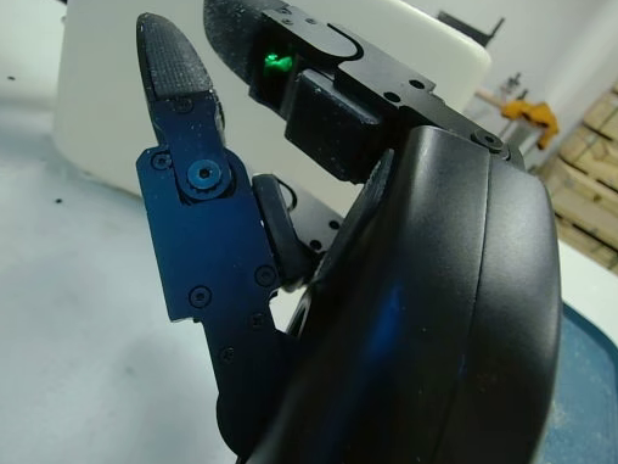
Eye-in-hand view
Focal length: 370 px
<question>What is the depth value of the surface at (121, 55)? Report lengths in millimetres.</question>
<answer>191 mm</answer>
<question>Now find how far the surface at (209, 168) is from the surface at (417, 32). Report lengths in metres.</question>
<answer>0.147 m</answer>
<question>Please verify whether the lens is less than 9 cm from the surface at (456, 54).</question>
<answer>No</answer>
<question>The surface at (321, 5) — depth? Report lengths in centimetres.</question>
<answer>16.9 cm</answer>
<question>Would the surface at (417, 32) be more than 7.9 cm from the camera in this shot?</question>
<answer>Yes</answer>
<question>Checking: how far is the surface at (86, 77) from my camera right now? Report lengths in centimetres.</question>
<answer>19.8 cm</answer>
